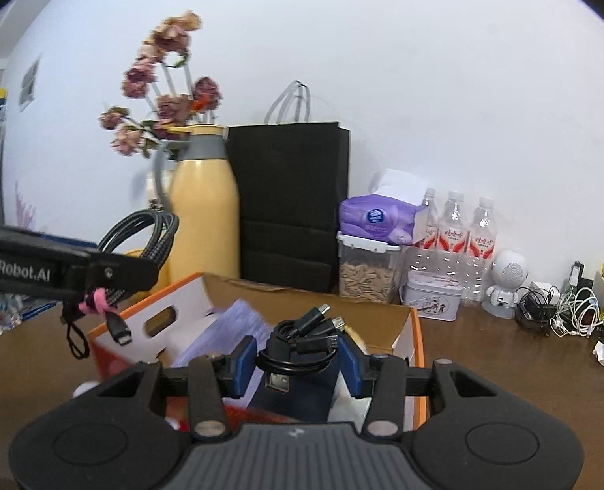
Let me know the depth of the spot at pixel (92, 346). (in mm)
238 mm.
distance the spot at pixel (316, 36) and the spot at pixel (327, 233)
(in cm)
47.6 cm.
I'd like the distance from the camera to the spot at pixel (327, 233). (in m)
0.541 m.
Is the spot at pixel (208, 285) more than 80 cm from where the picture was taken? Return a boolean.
False
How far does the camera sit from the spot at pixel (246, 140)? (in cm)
57.6 cm.
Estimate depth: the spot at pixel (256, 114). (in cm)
65.6 cm.
